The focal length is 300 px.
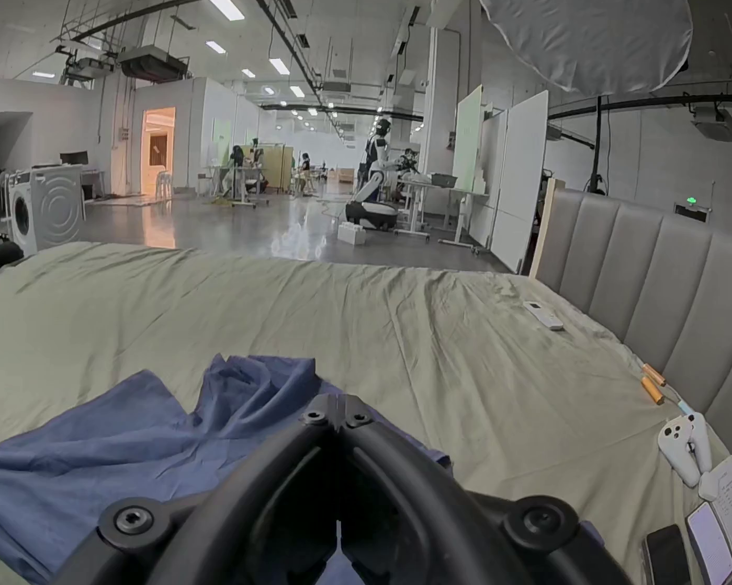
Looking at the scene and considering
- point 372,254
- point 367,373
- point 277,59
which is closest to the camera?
point 367,373

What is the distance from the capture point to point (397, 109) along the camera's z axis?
628.9 centimetres

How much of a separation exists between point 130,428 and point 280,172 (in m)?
7.033

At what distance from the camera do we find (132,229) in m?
3.145

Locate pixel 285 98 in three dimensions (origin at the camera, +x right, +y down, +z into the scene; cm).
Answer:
(-196.8, -495.4, 629.5)

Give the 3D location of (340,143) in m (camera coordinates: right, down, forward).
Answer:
(-0.557, -3.485, 6.357)

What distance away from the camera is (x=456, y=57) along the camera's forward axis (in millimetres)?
4556

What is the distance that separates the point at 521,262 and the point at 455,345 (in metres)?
2.346

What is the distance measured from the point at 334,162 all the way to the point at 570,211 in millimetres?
6460

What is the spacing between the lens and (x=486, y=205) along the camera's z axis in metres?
3.509

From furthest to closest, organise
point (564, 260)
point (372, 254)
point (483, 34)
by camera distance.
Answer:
1. point (483, 34)
2. point (372, 254)
3. point (564, 260)

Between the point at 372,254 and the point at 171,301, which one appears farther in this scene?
the point at 372,254

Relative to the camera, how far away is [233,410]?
13.13 inches

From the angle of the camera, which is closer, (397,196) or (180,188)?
(397,196)

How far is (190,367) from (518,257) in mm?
2813

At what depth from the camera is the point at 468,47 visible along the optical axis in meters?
4.463

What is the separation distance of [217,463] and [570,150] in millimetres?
9657

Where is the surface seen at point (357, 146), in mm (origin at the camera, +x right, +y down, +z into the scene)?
(-164, -3409, 6401)

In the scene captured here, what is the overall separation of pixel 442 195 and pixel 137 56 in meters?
6.936

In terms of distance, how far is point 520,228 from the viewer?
2.575 metres

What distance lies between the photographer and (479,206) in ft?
12.312

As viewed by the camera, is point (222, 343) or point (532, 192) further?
point (532, 192)

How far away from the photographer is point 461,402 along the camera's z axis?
1.348 ft
